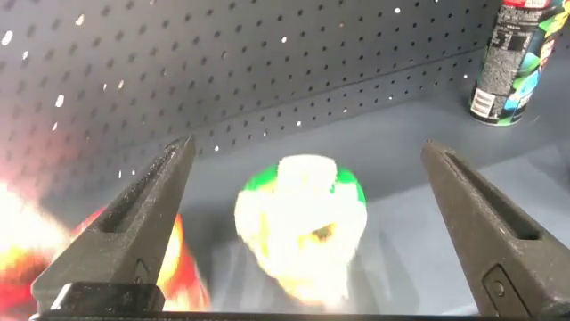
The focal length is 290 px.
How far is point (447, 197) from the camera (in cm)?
9.5
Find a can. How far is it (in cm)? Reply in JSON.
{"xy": [531, 19], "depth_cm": 29.2}
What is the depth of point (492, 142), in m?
0.36
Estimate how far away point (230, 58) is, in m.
0.35
